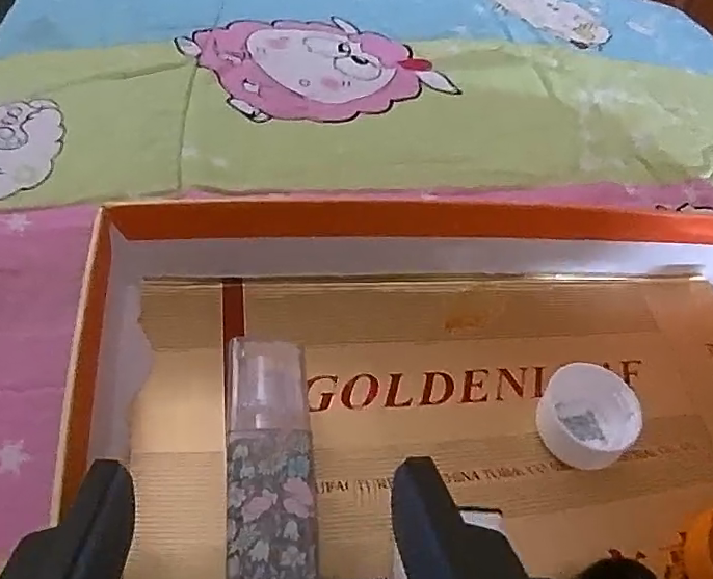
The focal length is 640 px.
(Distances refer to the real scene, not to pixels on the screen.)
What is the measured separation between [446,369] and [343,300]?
0.126ft

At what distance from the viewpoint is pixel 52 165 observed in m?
0.227

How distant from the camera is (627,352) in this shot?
0.660ft

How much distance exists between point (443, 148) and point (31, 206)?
6.62 inches

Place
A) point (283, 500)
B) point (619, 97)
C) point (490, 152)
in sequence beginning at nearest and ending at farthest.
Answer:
1. point (283, 500)
2. point (490, 152)
3. point (619, 97)

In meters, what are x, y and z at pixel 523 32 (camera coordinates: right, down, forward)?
(0.107, -0.158, 0.365)

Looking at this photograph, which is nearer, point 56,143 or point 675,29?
point 56,143

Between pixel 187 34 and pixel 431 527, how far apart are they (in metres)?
0.293

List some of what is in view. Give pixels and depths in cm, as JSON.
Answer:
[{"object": "floral spray bottle", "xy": [271, 519], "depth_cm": 12.6}, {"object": "orange-rimmed tray", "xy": [482, 217], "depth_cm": 19.4}]

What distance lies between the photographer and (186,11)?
1.076 feet

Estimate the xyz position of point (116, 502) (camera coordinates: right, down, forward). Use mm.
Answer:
(-40, 36, 98)

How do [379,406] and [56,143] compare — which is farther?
[56,143]

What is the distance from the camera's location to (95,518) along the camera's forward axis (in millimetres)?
90

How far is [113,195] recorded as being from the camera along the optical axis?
22.0 centimetres

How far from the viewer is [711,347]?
20.9 centimetres

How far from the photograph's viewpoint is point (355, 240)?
0.192 metres

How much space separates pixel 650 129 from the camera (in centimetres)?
31.2

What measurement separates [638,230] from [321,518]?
0.472ft
